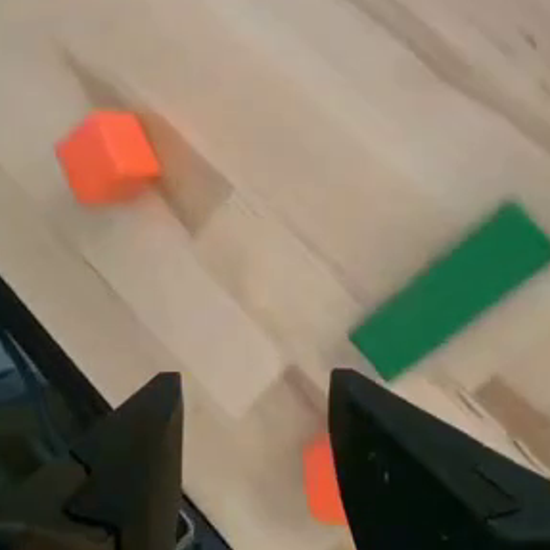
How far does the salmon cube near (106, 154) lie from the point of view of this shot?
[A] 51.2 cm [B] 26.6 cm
[B] 26.6 cm
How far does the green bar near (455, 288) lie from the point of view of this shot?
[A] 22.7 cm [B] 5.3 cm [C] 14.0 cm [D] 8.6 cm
[A] 22.7 cm
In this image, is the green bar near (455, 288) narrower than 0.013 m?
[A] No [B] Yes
[A] No
